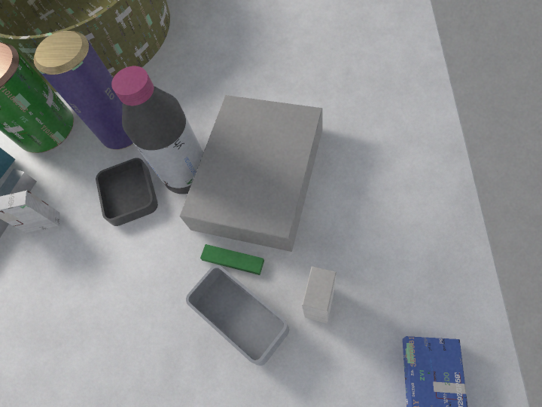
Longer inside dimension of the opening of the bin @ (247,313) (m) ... 0.08
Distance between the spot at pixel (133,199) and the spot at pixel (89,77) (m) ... 0.13
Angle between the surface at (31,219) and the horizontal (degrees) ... 90
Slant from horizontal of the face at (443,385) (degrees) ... 0
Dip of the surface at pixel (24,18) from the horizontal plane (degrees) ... 86
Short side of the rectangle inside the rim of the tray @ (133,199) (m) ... 0.05
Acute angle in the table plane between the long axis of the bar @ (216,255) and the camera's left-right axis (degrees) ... 16
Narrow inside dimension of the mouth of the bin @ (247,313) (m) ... 0.04
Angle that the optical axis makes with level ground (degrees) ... 64
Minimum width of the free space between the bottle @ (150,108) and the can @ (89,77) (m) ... 0.05
